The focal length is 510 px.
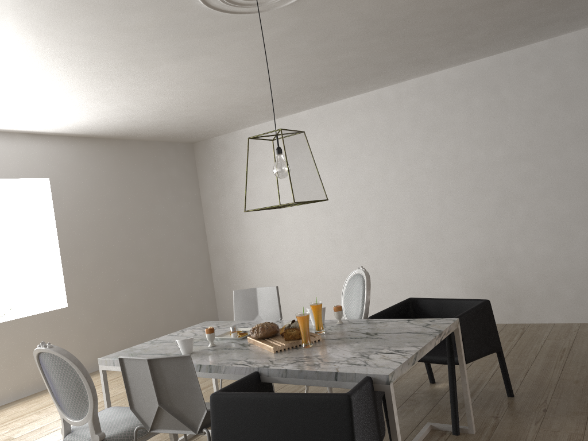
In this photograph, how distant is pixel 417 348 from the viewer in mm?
2145

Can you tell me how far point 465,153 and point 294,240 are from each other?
2.12 m

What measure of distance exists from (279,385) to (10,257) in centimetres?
302

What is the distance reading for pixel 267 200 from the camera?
5.98 m

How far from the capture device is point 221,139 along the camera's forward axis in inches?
248

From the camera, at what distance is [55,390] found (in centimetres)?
228

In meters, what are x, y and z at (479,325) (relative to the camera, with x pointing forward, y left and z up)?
(2.78, -1.01, -0.57)

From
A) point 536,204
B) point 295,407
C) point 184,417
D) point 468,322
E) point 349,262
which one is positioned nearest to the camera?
point 295,407

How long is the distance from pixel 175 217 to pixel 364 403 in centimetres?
477

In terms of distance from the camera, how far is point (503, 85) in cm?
443

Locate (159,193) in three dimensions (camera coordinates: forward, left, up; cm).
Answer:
(604, 159, 32)

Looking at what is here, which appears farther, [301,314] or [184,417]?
[301,314]

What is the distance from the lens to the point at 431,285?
16.2 ft

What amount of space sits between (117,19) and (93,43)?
36 cm

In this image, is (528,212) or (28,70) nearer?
(28,70)

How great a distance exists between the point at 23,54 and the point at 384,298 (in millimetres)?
3818

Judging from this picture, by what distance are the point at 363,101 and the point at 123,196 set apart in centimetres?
278

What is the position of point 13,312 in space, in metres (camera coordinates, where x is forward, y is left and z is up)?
(4.90, 2.70, -0.89)

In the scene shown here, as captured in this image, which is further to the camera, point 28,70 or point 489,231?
point 489,231

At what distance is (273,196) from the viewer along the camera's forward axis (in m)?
5.93

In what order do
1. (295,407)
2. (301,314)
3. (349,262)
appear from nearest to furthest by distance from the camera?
1. (295,407)
2. (301,314)
3. (349,262)

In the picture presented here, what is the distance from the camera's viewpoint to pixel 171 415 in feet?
6.59

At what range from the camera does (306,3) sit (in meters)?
2.83
